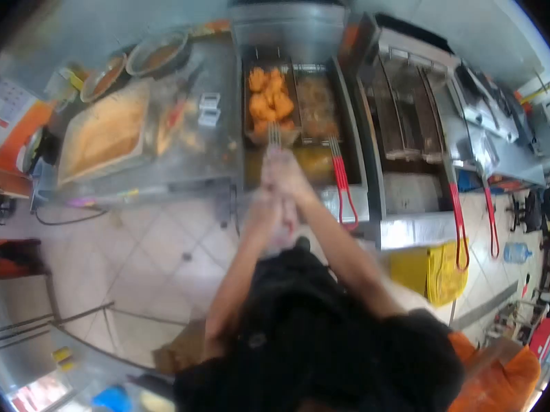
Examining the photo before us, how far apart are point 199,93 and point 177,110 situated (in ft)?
0.35

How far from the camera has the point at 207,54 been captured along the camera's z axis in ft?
2.49

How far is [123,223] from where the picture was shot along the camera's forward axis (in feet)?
4.77

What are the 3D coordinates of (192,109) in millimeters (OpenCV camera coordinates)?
(-303, -364, 688)

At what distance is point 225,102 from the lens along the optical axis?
0.68 meters

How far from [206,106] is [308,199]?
56.0 cm

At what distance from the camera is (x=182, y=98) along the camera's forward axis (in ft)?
2.29

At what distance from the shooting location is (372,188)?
61.6 cm

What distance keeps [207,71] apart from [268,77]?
302 mm

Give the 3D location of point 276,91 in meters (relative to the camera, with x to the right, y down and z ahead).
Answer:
(0.005, -0.364, 0.604)

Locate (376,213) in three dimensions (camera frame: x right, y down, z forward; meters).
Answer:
(0.314, 0.020, 0.601)

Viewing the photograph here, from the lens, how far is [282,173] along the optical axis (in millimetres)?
402

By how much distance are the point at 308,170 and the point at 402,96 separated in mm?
507

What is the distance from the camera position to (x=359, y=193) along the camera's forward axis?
0.62m

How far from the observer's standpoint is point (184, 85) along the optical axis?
2.332 feet

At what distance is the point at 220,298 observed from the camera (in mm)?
358
